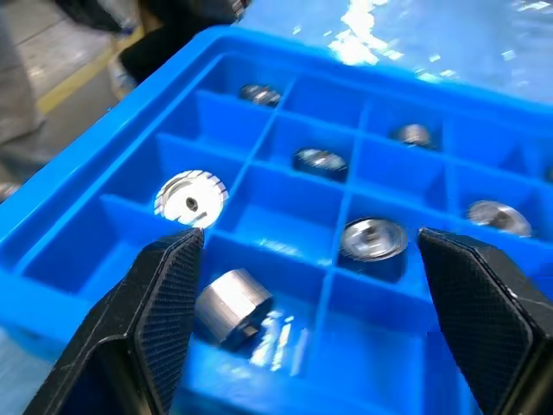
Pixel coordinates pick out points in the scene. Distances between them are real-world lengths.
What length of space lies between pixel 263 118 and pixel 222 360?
0.503ft

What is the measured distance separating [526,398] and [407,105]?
20.2cm

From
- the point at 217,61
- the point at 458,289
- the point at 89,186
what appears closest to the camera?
the point at 458,289

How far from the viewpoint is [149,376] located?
0.206 feet

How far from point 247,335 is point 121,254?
0.073m

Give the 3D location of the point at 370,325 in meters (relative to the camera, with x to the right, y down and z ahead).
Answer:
(0.045, 0.054, 0.158)

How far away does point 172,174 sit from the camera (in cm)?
19.9

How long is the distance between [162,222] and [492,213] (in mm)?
174

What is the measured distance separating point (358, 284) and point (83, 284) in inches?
4.69

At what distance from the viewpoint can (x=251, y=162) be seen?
7.13 inches

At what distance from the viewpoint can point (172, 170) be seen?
0.198m

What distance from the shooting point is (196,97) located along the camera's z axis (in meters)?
0.213

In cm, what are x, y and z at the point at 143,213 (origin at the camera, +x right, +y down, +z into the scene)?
(-5.9, 0.2, 15.3)

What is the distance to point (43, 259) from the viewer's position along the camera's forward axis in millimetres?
124

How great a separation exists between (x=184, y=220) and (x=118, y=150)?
1.77 inches

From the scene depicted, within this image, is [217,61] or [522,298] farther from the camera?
[217,61]

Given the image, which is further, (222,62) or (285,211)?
(222,62)

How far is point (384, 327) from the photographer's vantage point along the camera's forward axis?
156 millimetres

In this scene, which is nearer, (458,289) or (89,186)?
(458,289)

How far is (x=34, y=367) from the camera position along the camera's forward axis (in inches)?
5.15

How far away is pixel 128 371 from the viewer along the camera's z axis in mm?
61

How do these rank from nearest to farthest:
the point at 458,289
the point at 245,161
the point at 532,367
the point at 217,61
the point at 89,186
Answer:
the point at 532,367 < the point at 458,289 < the point at 89,186 < the point at 245,161 < the point at 217,61

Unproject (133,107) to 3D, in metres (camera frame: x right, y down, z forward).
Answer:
(-0.071, -0.051, 0.171)
